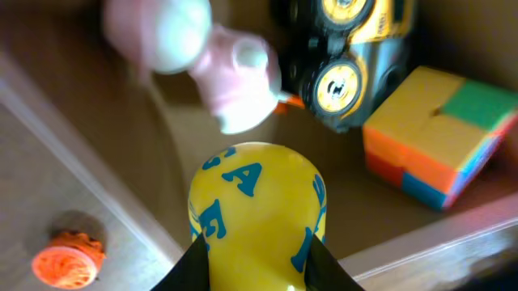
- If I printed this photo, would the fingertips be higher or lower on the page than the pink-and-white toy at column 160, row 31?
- Lower
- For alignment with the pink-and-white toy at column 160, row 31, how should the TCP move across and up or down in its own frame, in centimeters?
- 4.6 cm left, 6.6 cm up
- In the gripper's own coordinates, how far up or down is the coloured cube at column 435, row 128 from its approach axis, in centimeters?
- 2.4 cm up
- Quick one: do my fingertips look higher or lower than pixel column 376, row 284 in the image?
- Higher
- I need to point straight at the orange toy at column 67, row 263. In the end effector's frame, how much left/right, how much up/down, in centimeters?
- 17.1 cm left, 12.4 cm down
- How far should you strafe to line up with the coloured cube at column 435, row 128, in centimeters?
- 8.7 cm right
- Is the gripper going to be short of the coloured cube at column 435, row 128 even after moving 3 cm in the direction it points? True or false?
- True
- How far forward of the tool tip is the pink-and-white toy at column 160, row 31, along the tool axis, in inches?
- 2.5 in
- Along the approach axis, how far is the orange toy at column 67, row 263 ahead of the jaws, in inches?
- 3.6 in
